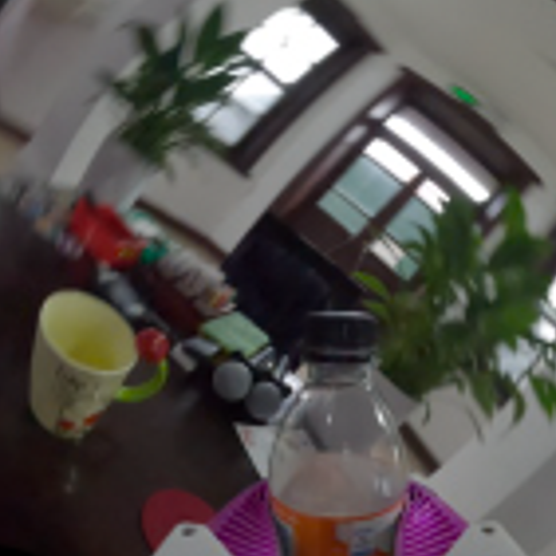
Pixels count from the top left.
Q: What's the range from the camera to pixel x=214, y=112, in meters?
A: 2.91 m.
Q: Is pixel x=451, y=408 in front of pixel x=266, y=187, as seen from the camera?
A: Yes.
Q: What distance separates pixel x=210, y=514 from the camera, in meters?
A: 0.27 m.
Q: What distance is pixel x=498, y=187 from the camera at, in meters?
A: 2.87 m.
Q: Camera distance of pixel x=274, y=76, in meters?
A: 2.90 m.
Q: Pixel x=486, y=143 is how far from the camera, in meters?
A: 2.61 m.
